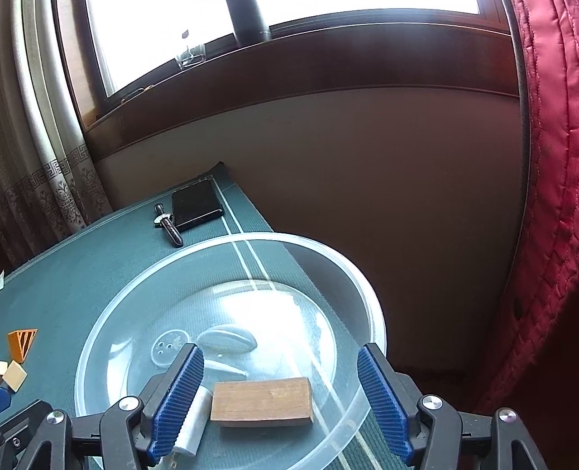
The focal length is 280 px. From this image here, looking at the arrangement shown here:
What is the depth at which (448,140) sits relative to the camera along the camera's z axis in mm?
392

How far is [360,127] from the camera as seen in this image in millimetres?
440

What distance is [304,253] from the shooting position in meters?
0.23

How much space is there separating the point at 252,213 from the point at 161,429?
31.4cm

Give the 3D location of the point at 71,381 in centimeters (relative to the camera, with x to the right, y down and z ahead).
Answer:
(-20.6, 12.8, 17.4)

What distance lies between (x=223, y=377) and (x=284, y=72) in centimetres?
45.9

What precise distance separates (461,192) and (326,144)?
257 mm

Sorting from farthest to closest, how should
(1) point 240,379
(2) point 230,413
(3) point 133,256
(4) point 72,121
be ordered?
(4) point 72,121 > (3) point 133,256 > (1) point 240,379 > (2) point 230,413

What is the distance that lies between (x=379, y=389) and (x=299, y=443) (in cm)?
7.7

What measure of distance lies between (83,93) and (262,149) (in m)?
0.63

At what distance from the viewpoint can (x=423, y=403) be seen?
6.6 centimetres

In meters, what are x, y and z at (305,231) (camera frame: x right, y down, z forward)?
(0.033, -0.008, 0.581)

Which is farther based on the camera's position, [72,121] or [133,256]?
[72,121]

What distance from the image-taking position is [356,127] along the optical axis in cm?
44.2

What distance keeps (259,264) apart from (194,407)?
15.5 cm

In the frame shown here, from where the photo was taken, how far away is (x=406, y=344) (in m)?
0.66

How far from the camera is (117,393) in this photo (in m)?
0.16

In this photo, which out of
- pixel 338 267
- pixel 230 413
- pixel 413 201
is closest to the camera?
pixel 230 413

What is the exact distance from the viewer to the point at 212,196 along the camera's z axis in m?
0.43

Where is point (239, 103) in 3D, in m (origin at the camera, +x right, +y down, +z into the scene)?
(-0.091, -0.252, 0.481)

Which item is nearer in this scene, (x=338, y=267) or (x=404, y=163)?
(x=338, y=267)

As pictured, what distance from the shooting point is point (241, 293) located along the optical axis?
24.0 cm

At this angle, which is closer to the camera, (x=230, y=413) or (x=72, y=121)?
(x=230, y=413)
